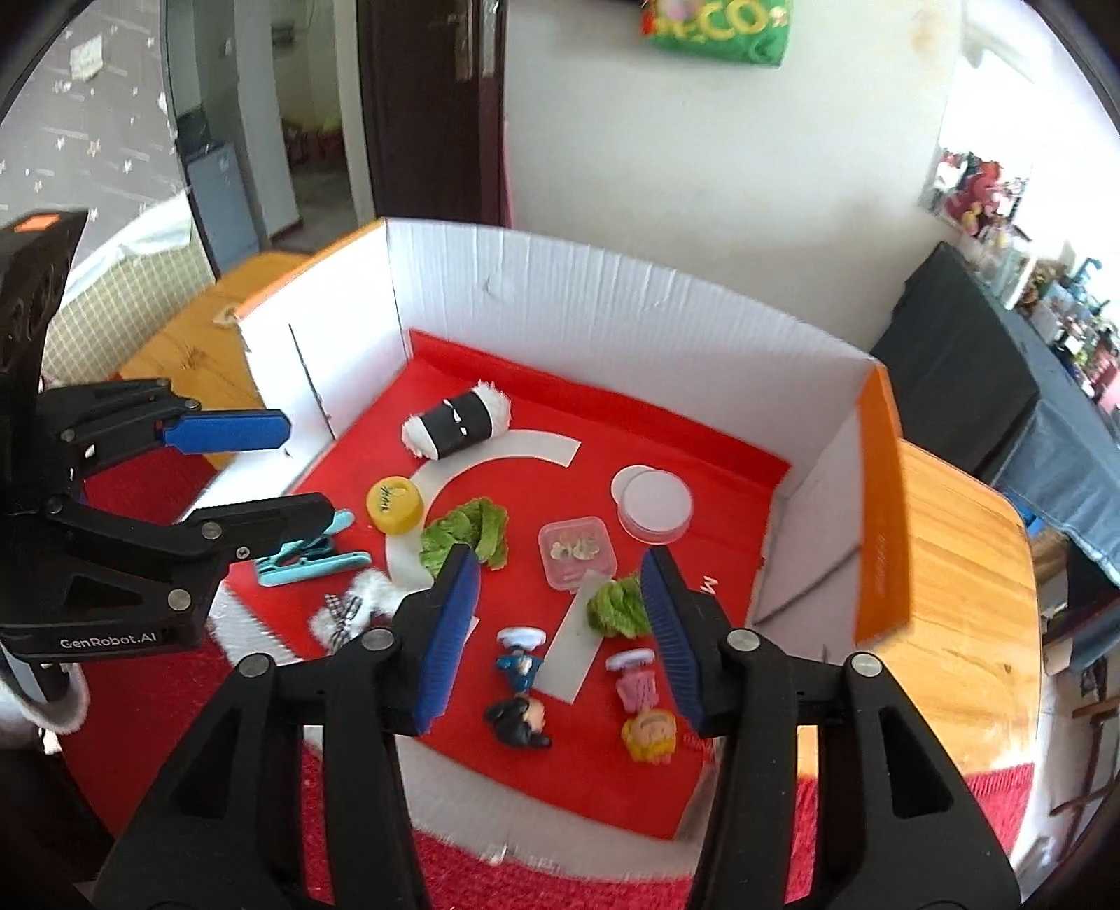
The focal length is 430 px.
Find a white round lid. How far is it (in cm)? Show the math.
Pixel: (655, 500)
Edges: (625, 488), (691, 514)
Span in the image = sqrt((691 - 625)^2 + (514 - 488)^2) = 71 px
Actual span: about 3.7 cm
Distance = focal length * actual span / span in the image = 430 * 3.7 / 71 = 22.4 cm
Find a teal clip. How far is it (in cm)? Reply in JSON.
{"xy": [301, 561], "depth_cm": 17.6}
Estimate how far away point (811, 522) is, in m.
0.18
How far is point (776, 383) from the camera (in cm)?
17.6
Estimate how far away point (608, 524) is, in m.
0.22
